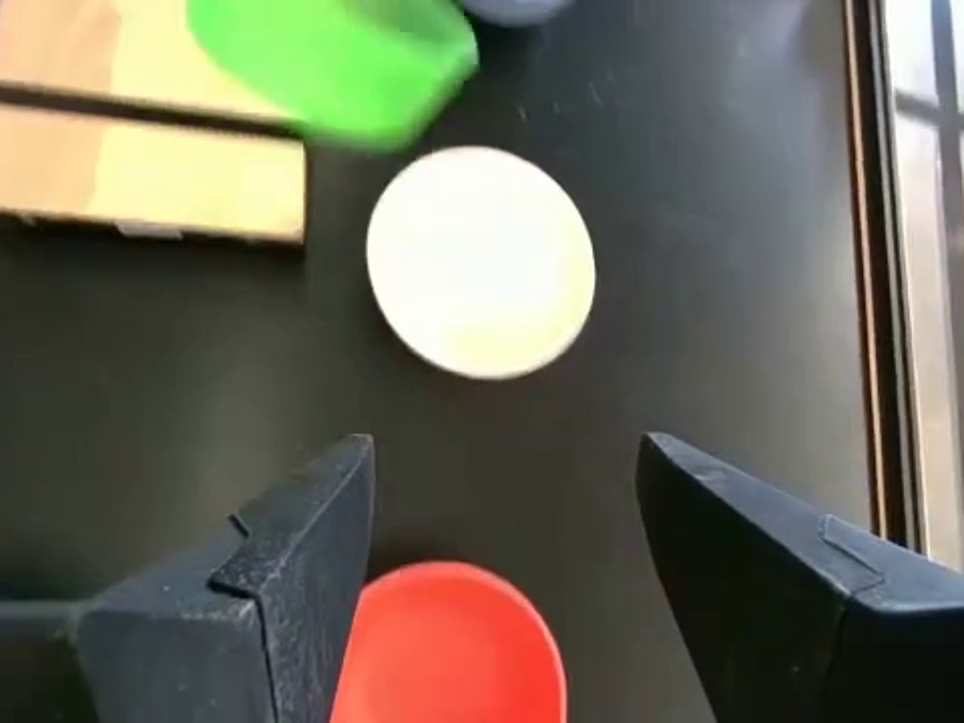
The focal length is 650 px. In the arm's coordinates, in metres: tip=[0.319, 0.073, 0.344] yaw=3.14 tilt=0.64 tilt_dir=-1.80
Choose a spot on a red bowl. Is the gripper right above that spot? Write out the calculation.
Red bowl: pixel (452, 661)
Where the gripper would land: (392, 517)
Offset right in the image ≈ 0.040 m
Offset up in the image ≈ -0.091 m
Image right, in the arm's axes = (cos(yaw), sin(yaw)) = (cos(3.14), sin(3.14)) = (-1.000, 0.002)
Image up, in the arm's axes = (-sin(yaw), cos(yaw)) = (-0.002, -1.000)
Move = offset right × image right + offset up × image up = 0.040 × (-1.000, 0.002) + (-0.091) × (-0.002, -1.000) = (-0.040, 0.091) m
New position = tip + move = (0.319, 0.073) + (-0.040, 0.091) = (0.279, 0.164) m
Length of the move = √((-0.040)² + 0.091²) = 0.099 m
Lined up (within 0.02 m)? 0.099 ≥ 0.02, so no
